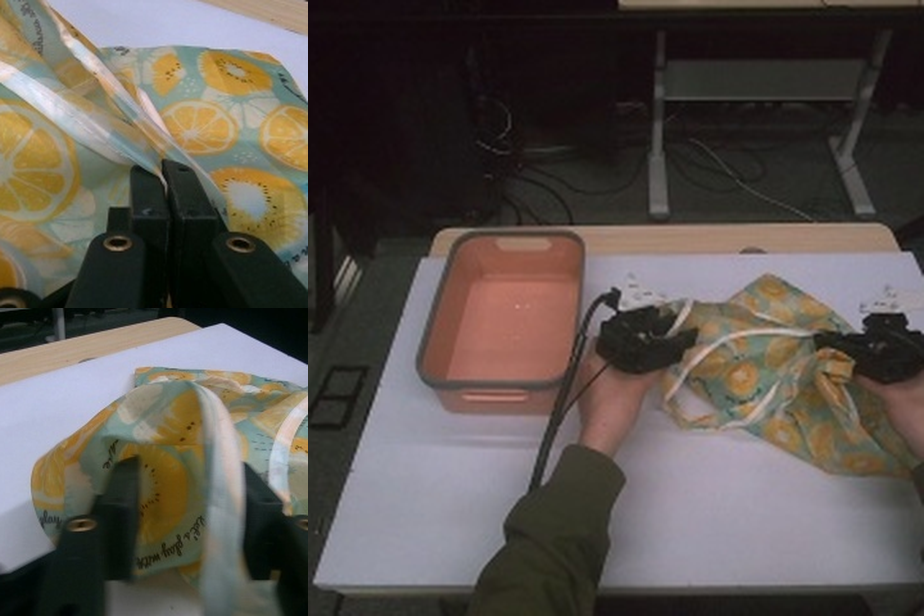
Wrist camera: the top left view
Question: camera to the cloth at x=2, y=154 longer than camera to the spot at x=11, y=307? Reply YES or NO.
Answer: YES

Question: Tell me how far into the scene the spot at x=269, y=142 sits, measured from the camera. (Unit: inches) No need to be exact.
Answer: Approximately 7 in

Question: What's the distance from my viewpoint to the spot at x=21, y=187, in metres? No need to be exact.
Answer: Approximately 0.11 m

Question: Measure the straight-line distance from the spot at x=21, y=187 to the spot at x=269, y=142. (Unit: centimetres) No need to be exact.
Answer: Approximately 13 cm

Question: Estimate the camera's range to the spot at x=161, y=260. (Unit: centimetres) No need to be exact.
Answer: Approximately 8 cm

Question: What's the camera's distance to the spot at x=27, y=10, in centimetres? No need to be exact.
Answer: Approximately 16 cm

